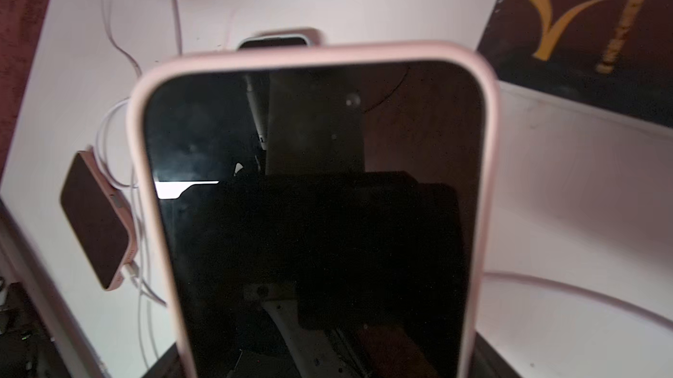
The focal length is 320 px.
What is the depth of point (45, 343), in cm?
38.1
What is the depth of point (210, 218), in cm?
7.1
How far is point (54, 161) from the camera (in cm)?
42.0
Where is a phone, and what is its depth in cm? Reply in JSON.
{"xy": [281, 299], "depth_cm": 7.6}
